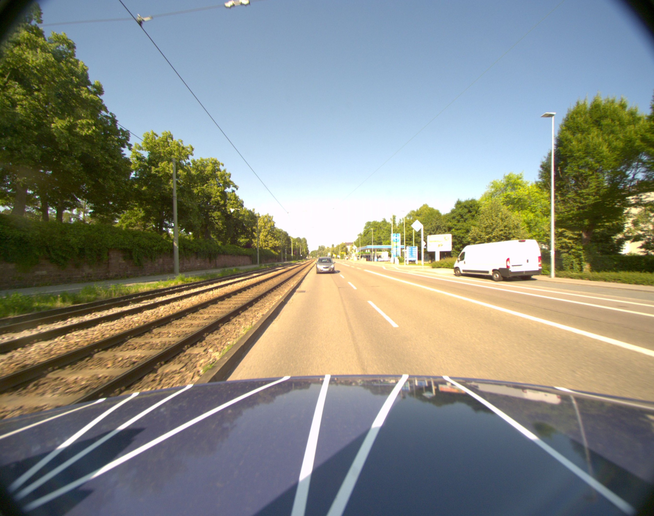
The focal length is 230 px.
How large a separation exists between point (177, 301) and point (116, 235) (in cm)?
1025

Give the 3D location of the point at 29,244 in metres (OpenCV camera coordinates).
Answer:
(-13.59, -0.72, 10.45)

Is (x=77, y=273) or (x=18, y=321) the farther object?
(x=77, y=273)

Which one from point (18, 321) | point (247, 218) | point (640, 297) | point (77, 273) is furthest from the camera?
point (247, 218)

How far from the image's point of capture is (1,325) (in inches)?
221

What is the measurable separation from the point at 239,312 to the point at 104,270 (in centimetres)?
1346

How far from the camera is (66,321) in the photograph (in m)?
6.25

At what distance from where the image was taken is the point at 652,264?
13260 millimetres

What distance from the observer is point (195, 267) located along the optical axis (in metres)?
24.1

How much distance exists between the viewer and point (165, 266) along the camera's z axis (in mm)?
19493

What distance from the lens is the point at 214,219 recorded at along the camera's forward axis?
35225 mm

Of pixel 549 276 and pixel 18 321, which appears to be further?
pixel 549 276

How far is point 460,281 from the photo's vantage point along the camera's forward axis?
15472 millimetres

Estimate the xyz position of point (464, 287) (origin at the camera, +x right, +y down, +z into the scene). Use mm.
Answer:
(7150, 1416, 12040)

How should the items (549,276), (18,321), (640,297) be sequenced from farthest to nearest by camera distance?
1. (549,276)
2. (640,297)
3. (18,321)

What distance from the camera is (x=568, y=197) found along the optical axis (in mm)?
13497

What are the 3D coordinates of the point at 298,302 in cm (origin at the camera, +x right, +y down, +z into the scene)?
(-113, 160, 887)

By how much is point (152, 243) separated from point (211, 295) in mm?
11031

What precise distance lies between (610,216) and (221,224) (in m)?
39.0

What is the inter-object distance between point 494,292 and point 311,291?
27.1ft

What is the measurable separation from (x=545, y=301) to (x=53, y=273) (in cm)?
2204

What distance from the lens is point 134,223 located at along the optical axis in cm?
2891
